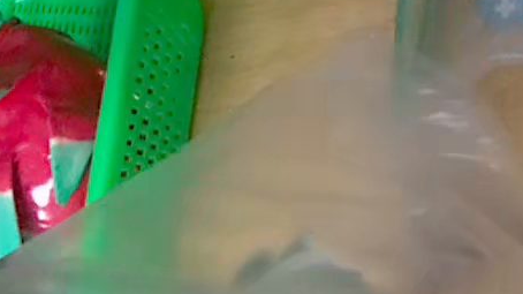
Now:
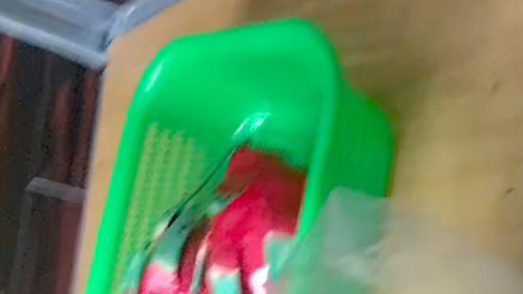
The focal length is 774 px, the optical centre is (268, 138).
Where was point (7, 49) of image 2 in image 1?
out of view
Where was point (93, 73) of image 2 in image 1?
out of view
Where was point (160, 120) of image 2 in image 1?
out of view
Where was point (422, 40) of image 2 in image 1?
out of view
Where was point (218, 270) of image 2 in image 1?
out of view
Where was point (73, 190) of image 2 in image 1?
out of view
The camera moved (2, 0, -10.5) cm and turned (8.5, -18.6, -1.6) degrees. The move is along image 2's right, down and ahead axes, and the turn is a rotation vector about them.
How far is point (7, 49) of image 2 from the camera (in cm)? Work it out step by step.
Same point in image 1: out of view, so can't triangulate
Depth: about 97.8 cm
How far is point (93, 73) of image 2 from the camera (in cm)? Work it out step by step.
Same point in image 1: out of view, so can't triangulate
Depth: about 105.1 cm
